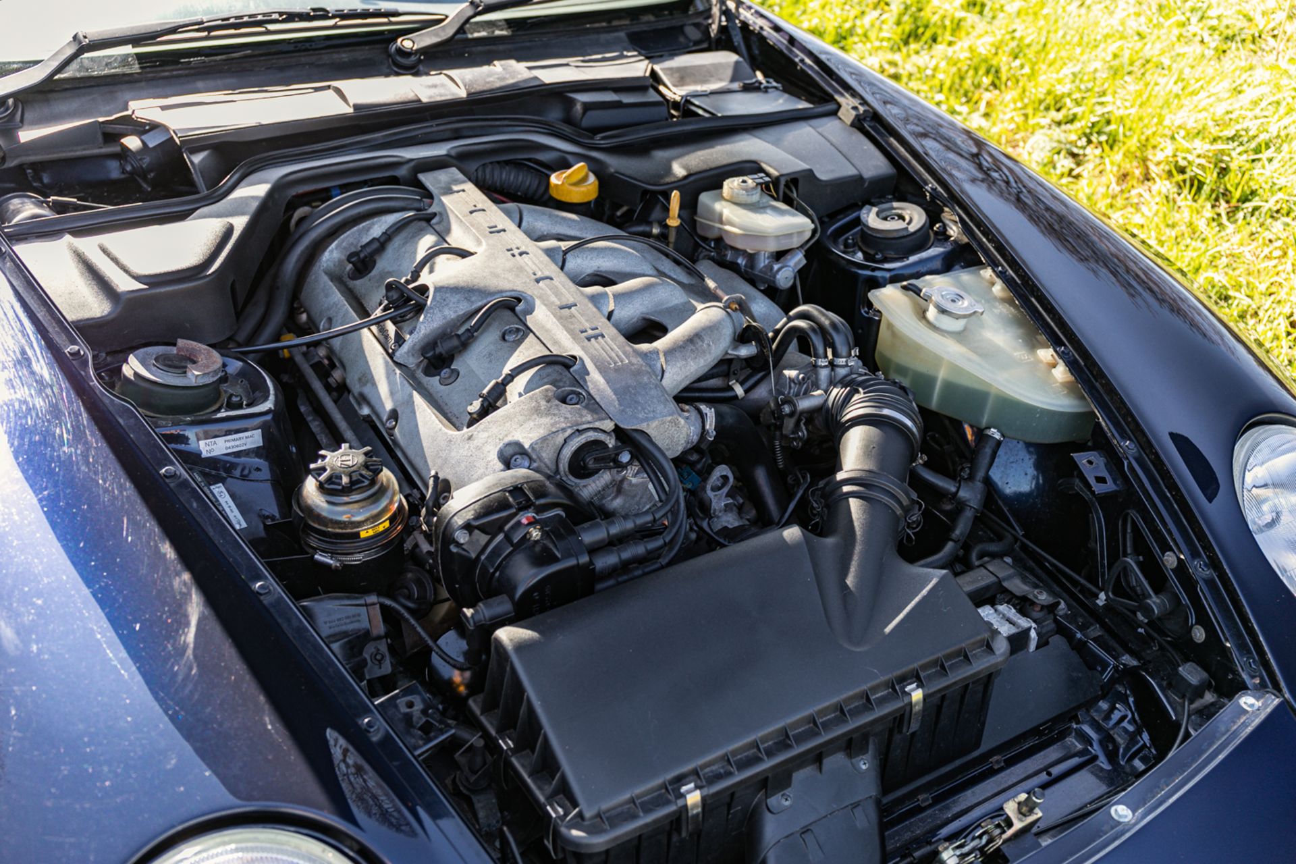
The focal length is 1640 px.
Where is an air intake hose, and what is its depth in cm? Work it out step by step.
Position in the image: (865, 497)
Edge pixels: (846, 645), (880, 379)
Span in pixels = √((880 - 846)² + (645 - 379)²) = 268 px
True span ≈ 26.5 cm
Depth = focal length · true span / span in pixels = 1640 · 26.5 / 268 = 162.2 cm
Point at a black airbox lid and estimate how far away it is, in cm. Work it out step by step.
Position in the image: (719, 684)
Edge pixels: (490, 731), (988, 630)
Span in pixels = √((988 - 490)² + (731 - 630)²) = 508 px
True span ≈ 44.2 cm
Depth = focal length · true span / span in pixels = 1640 · 44.2 / 508 = 142.7 cm
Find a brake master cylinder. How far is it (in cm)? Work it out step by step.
Position in the image: (754, 231)
Edge pixels: (704, 192), (800, 268)
Span in pixels = √((800 - 704)² + (268 - 192)²) = 122 px
True span ≈ 14.8 cm
Depth = focal length · true span / span in pixels = 1640 · 14.8 / 122 = 199.0 cm
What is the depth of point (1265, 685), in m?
1.510
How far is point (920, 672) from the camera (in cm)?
147.8
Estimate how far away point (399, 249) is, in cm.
188.0
